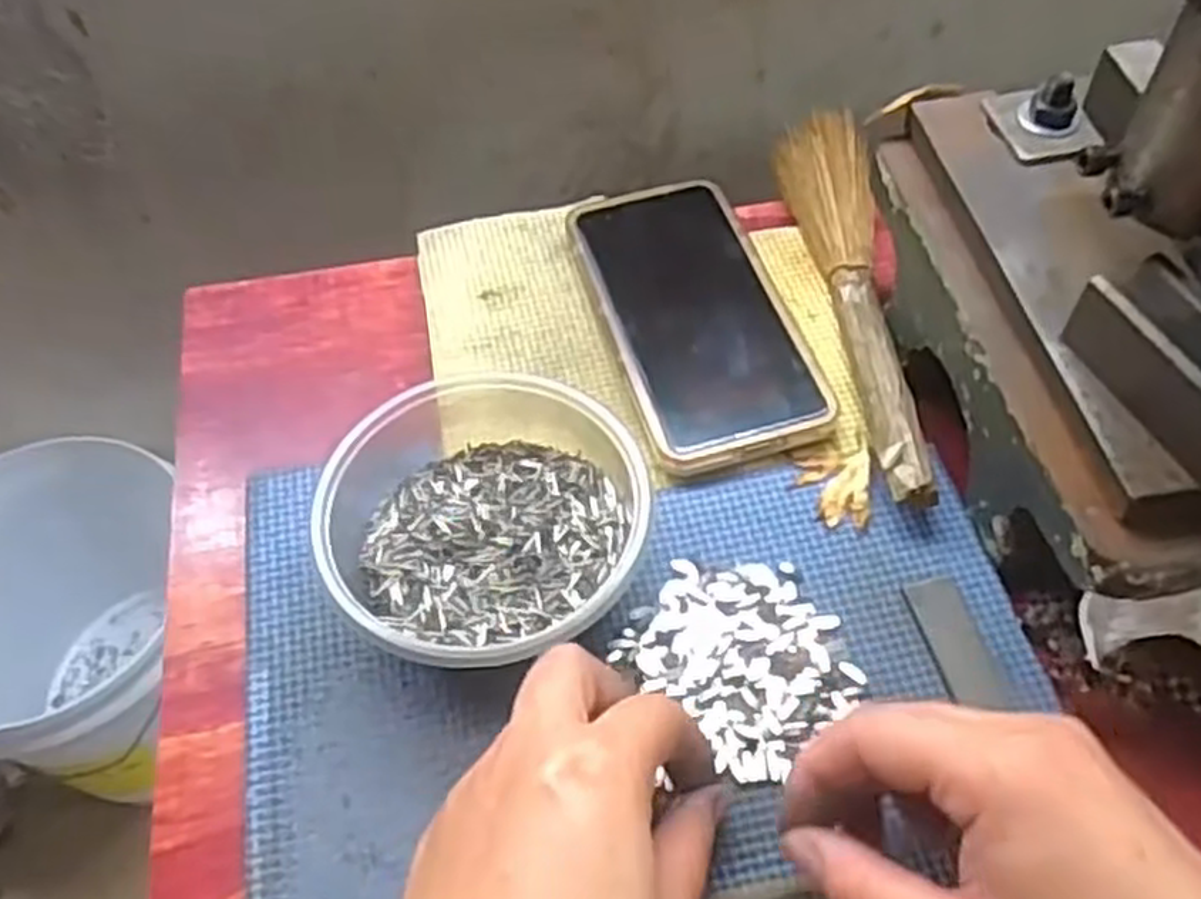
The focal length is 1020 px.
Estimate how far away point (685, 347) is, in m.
0.44
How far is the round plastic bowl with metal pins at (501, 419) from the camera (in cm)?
37.2
